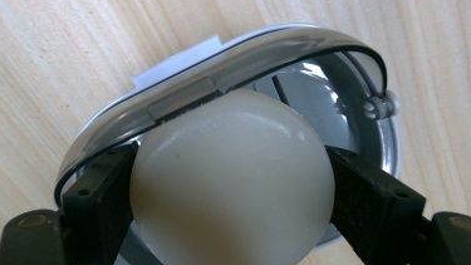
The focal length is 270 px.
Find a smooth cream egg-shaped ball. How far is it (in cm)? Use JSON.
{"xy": [232, 183], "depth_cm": 7.8}
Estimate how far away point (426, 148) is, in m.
0.159
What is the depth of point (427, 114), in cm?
15.0
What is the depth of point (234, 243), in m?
0.083
